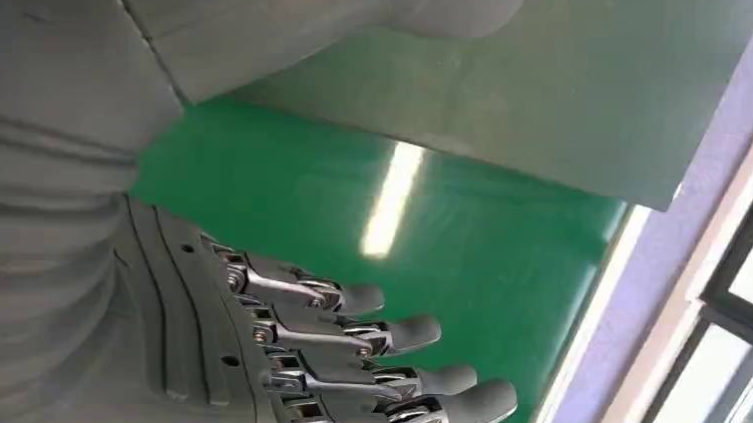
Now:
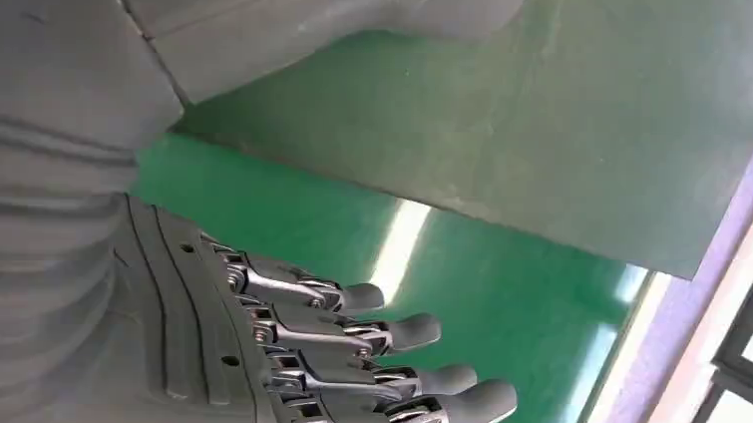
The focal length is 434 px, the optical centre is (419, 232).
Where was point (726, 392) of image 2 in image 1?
[712, 326]
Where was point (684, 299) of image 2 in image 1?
[672, 236]
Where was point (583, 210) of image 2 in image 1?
[556, 142]
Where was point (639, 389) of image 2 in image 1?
[629, 326]
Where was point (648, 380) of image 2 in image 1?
[638, 317]
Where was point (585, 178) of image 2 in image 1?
[556, 110]
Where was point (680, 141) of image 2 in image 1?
[653, 70]
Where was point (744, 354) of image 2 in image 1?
[731, 290]
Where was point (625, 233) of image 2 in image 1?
[599, 165]
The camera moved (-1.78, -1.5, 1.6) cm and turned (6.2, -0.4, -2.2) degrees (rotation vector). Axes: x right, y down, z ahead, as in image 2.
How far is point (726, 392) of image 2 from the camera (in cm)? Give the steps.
Match in image 1: (712, 326)
Lens distortion: small
With the camera's turn undone = (712, 326) rotated by (-6.2, 0.4, 2.2) degrees = (721, 389)
Parallax in x = 721 - 726 = -5 px, too small to triangulate
Estimated depth ≈ 226.2 cm
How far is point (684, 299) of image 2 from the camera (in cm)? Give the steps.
Match in image 1: (672, 236)
Lens distortion: small
With the camera's turn undone = (672, 236) rotated by (-6.2, 0.4, 2.2) degrees = (677, 293)
Parallax in x = 677 - 684 = -7 px, too small to triangulate
Estimated depth ≈ 209.9 cm
